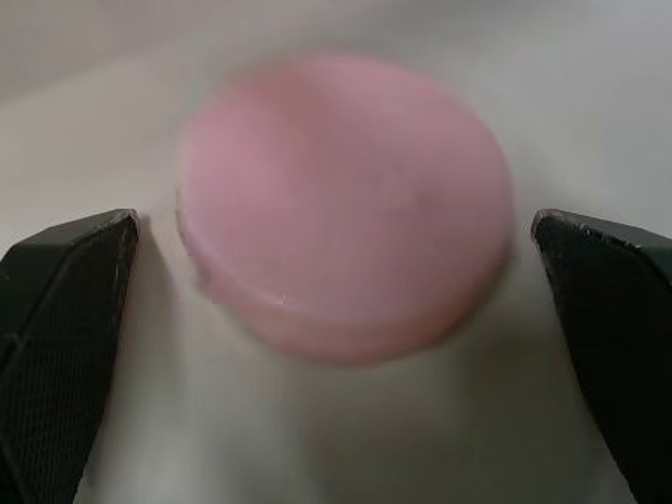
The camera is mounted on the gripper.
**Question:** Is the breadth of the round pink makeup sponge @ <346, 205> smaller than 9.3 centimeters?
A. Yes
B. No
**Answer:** A

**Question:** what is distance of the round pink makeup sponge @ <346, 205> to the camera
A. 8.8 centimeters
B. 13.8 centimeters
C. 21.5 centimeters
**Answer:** A

